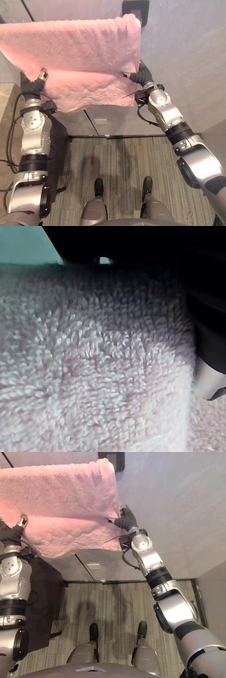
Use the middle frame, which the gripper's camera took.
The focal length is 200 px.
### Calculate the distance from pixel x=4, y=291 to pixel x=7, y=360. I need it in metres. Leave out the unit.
0.031

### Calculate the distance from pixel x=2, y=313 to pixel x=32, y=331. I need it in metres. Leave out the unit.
0.016

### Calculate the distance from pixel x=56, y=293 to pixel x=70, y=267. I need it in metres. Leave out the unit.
0.013

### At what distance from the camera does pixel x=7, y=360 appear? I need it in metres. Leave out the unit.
0.096

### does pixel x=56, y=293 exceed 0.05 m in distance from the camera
yes

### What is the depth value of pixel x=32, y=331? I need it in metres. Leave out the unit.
0.095

